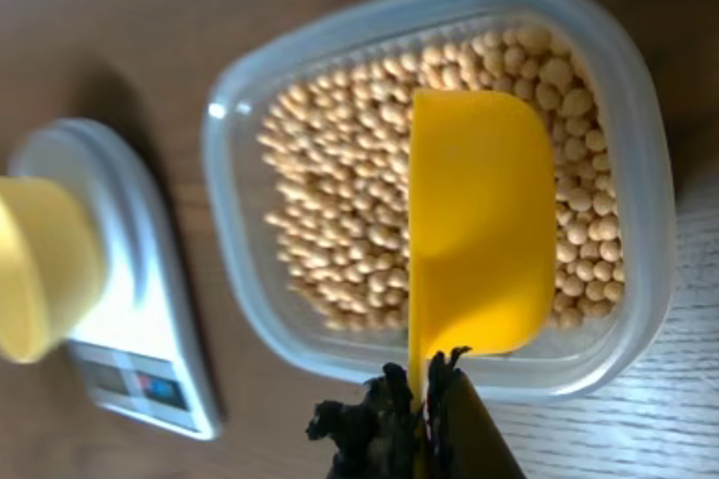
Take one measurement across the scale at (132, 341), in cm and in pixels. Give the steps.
Physical size: about 22.1 cm
Edge pixels: (64, 121), (166, 428)
Size in pixels = sqrt((166 - 64)^2 + (428 - 121)^2) = 324 px
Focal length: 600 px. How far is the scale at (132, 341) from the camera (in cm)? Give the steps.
Depth = focal length * physical size / size in pixels = 600 * 22.1 / 324 = 40.9 cm
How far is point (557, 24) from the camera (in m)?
0.145
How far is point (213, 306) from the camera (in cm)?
37.8
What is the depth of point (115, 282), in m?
0.369
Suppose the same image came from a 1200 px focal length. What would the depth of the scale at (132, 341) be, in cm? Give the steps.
Depth = focal length * physical size / size in pixels = 1200 * 22.1 / 324 = 81.9 cm
